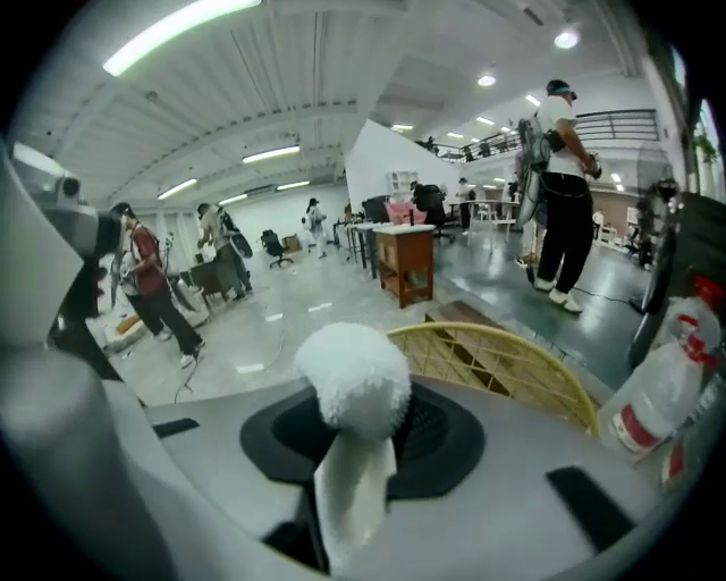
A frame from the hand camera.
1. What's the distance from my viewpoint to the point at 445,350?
0.97 m
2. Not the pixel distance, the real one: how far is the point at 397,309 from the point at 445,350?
0.76 m
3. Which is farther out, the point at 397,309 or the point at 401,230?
the point at 397,309
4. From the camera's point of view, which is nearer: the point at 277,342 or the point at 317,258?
the point at 277,342
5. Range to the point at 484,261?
1.91 m
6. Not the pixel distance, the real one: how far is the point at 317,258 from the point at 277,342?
3.47 m
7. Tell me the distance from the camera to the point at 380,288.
2.19 m
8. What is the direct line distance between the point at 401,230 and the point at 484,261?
1.33 m
